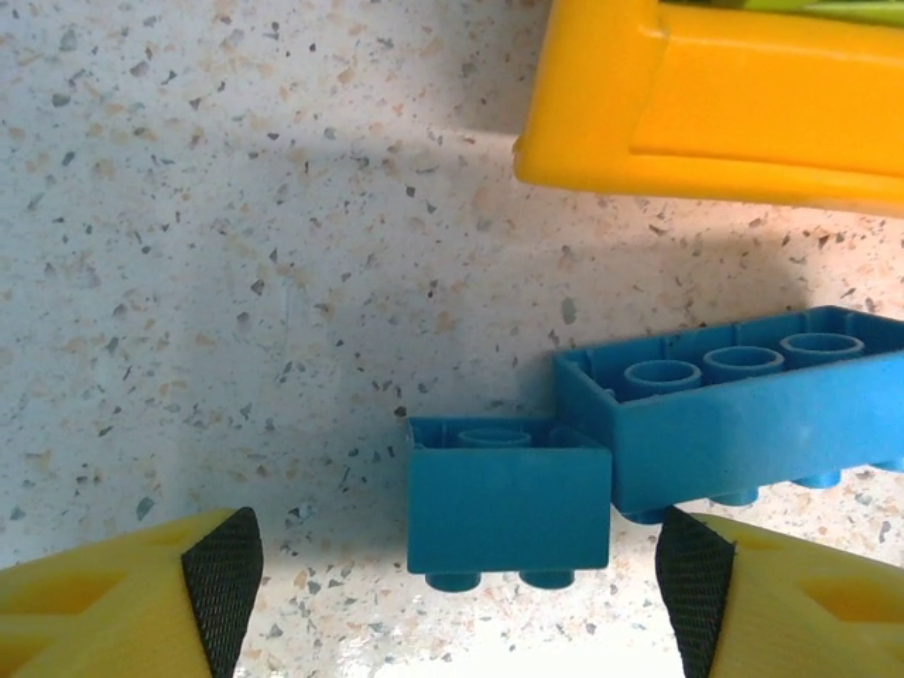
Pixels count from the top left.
The small blue brick located at (509,512) is approximately 3.2 cm in width.
Measured point to point, the longer blue brick located at (733,417) and the small blue brick located at (509,512) are 3.9 cm apart.
